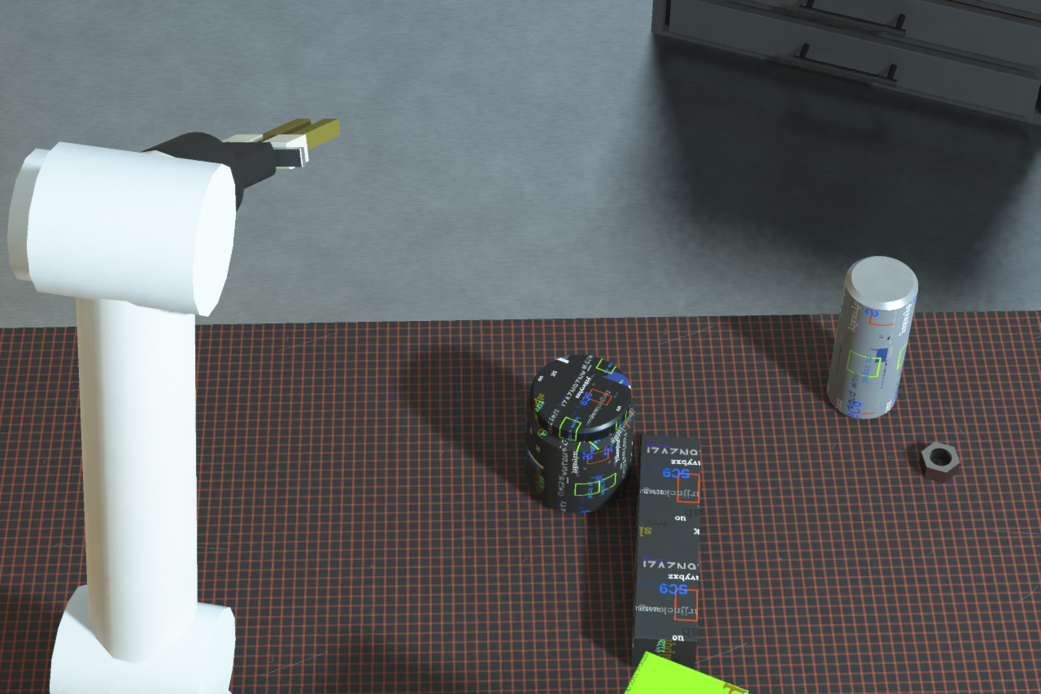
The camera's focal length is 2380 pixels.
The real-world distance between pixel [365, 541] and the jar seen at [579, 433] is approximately eighteen centimetres.
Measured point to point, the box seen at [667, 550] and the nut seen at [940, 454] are twenty-four centimetres apart.
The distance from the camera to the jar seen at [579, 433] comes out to one hundred sixty-eight centimetres.
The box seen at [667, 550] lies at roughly one hundred sixty-eight centimetres from the camera.
